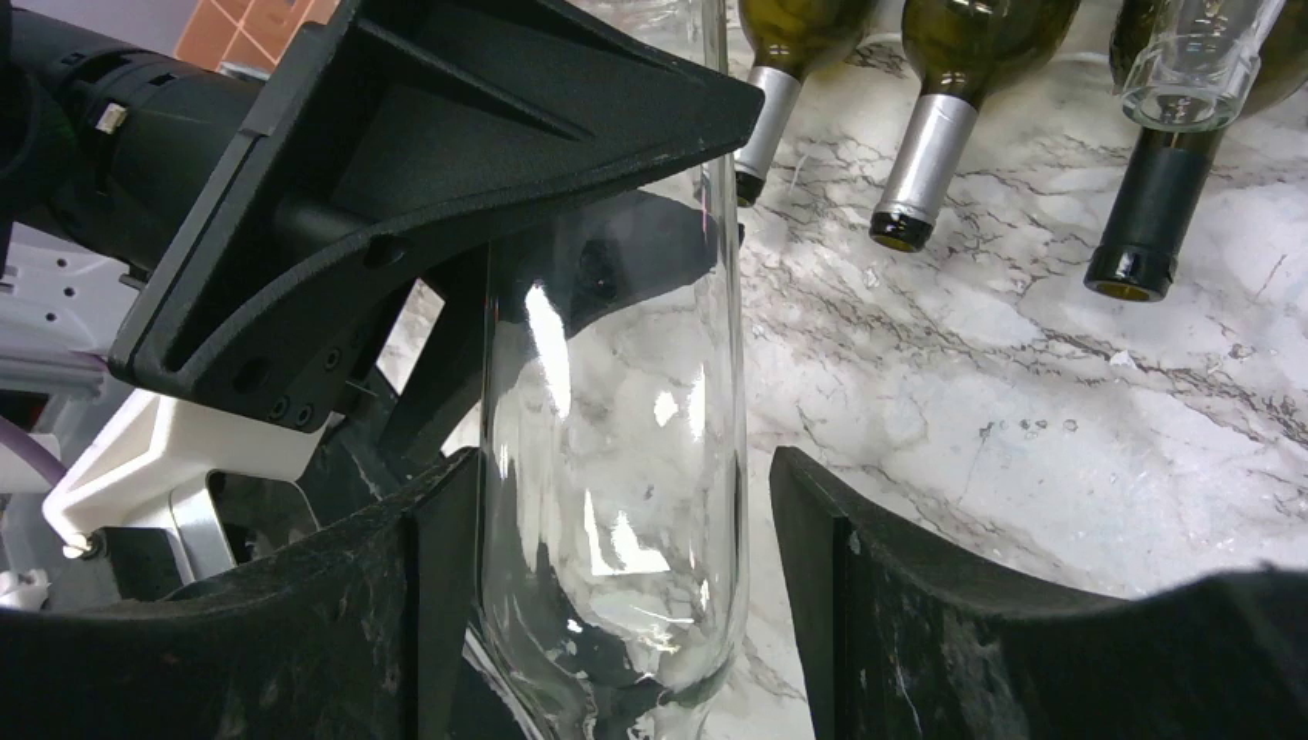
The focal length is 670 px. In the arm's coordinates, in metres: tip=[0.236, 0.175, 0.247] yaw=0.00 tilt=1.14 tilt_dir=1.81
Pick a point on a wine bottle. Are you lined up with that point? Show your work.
Wine bottle: at (1132, 262)
Where the gripper would land if it went straight down: (634, 459)
Offset right in the picture ≈ 0.127 m
Offset up in the picture ≈ 0.084 m
Picture right, in the arm's axes = (cos(yaw), sin(yaw)) = (cos(0.00), sin(0.00)) = (1.000, 0.000)
Picture up, in the arm's axes = (-sin(yaw), cos(yaw)) = (0.000, 1.000)
Move = offset right * picture right + offset up * picture up = 0.127 * (1.000, 0.000) + 0.084 * (0.000, 1.000) = (0.127, 0.084) m
Goal = tip + move = (0.236, 0.175) + (0.127, 0.084) = (0.363, 0.259) m
Distance to move = sqrt(0.127^2 + 0.084^2) = 0.152 m
Lined up (within 0.02 m)? 0.152 >= 0.02, so no
